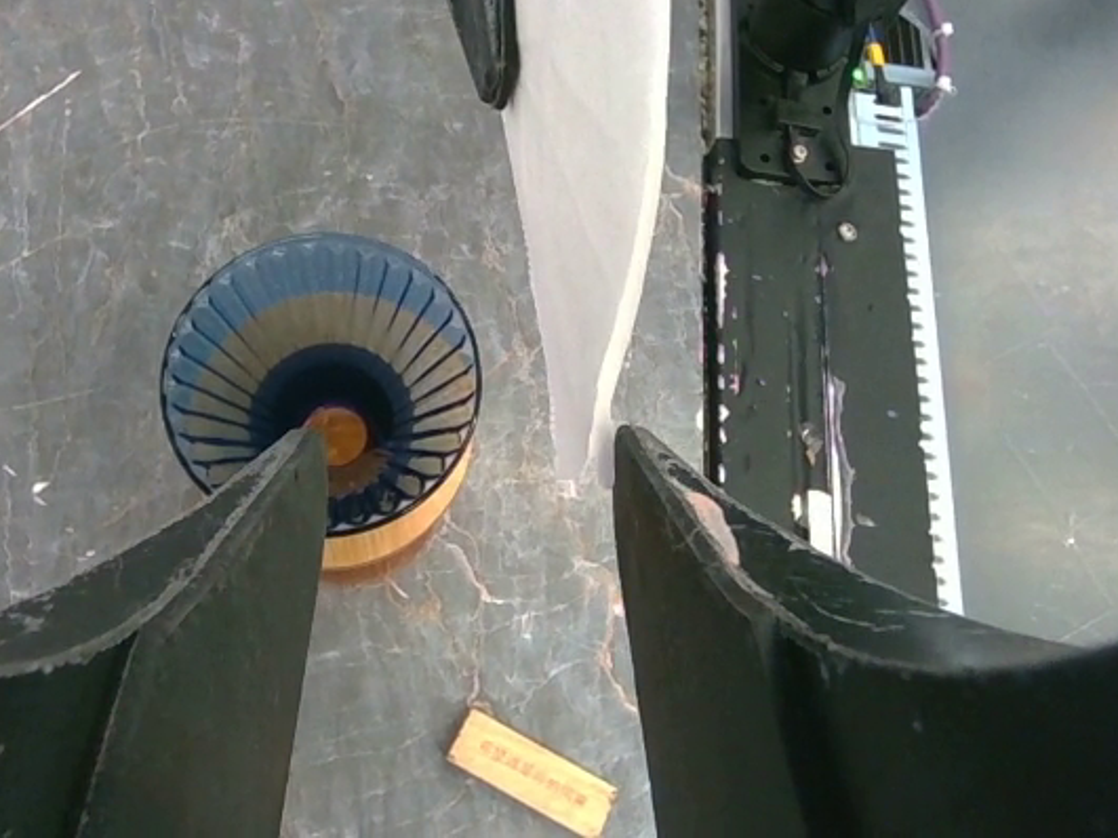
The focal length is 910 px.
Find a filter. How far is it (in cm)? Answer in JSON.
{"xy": [323, 342], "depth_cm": 32.5}
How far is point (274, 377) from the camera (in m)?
0.32
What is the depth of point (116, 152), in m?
0.51
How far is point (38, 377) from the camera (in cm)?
46.0
